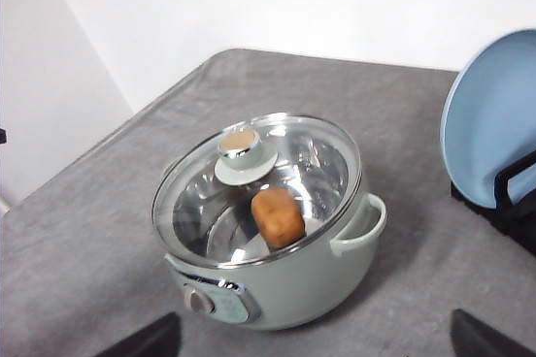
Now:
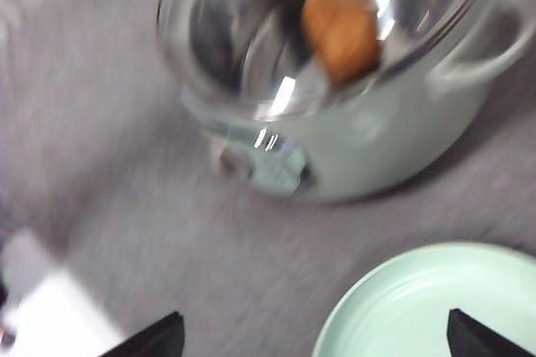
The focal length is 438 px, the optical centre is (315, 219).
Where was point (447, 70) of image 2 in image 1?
[343, 238]
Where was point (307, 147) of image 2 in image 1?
[254, 289]
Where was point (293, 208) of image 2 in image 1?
[243, 340]
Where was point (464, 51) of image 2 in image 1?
[352, 227]
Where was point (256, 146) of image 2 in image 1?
[220, 286]
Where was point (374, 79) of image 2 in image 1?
[298, 243]
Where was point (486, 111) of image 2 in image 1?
[379, 265]
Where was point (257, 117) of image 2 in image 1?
[223, 267]
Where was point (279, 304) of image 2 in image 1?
out of view
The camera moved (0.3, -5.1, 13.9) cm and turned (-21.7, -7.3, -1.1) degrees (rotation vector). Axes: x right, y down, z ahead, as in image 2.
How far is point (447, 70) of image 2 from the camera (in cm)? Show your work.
Match in image 1: (343, 238)
Lens distortion: small
With the camera's turn undone = (343, 238) rotated by (21.7, 7.3, 1.1) degrees = (405, 66)
Disparity in x = 405 − 447 = -42 px
Pixels from centre = 405 − 315 = 90 px
Depth = (focal length × move right − pixels from centre × move ahead) / disparity = (438 × 0.3 − 90 × 13.9) / (-42) = (131.4 − 1251) / (-42) = -1119.6 / (-42) = 26.7 cm
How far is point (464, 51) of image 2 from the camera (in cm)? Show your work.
Match in image 1: (352, 227)
Lens distortion: small
With the camera's turn undone = (352, 227) rotated by (21.7, 7.3, 1.1) degrees = (416, 53)
Disparity in x = 416 − 464 = -48 px
Pixels from centre = 416 − 315 = 101 px
Depth = (focal length × move right − pixels from centre × move ahead) / disparity = (438 × 0.3 − 101 × 13.9) / (-48) = (131.4 − 1403.9) / (-48) = -1272.5 / (-48) = 26.5 cm
